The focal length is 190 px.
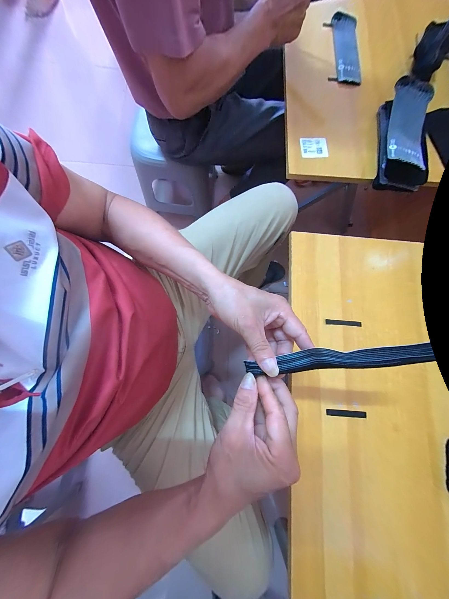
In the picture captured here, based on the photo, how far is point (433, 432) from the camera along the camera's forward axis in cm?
33.0

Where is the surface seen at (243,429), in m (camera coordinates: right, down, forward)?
(0.018, 0.126, 0.185)

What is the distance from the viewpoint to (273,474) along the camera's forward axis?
163mm

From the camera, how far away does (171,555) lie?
181 millimetres

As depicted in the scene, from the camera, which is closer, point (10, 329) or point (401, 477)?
point (10, 329)

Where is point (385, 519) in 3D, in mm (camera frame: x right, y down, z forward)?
(258, 351, 304)

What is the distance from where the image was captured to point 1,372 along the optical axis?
0.15 meters

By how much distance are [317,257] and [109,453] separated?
0.93 metres

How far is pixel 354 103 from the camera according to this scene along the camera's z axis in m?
0.48

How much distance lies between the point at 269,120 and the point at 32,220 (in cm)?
59.7

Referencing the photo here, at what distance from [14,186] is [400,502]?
0.64 meters

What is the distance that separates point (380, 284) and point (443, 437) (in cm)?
28.2

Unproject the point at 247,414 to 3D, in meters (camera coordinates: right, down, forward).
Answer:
(0.023, 0.116, 0.193)

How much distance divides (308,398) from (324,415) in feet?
0.12

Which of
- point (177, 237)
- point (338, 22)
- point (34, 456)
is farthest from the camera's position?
point (338, 22)

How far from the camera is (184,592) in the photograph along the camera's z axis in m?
0.69

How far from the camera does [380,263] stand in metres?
0.38

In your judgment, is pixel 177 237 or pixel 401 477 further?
pixel 401 477

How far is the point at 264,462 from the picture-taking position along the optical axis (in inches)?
6.61

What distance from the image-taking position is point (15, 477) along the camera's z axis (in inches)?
5.90

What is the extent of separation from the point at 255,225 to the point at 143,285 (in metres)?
0.25

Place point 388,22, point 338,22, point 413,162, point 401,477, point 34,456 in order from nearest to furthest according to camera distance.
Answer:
1. point 34,456
2. point 401,477
3. point 413,162
4. point 338,22
5. point 388,22

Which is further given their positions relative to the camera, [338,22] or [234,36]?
[338,22]
